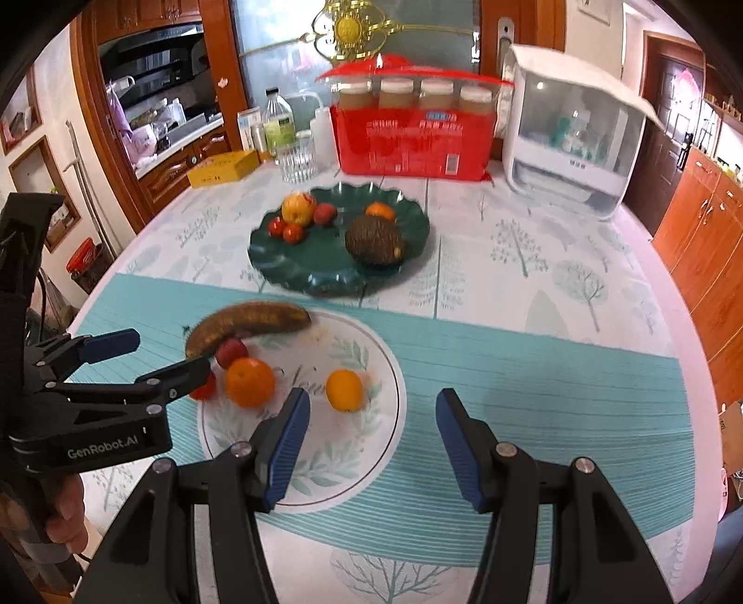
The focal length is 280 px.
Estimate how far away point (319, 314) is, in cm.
30.0
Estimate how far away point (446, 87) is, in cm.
33.5
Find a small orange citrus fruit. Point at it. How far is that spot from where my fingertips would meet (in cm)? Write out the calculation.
Where the fingertips would meet: at (375, 397), depth ≈ 12.9 cm
Small orange citrus fruit: at (343, 390), depth ≈ 21.9 cm
Forward = object depth - fingertip depth = 21.9 - 12.9 = 9.0 cm
Right of the fingertips ≈ -2.4 cm
Down from the fingertips ≈ 2.0 cm
Distance = √(forward² + right² + down²) = √(9.0² + (-2.4)² + 2.0²) = 9.5 cm
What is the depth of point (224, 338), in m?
0.264
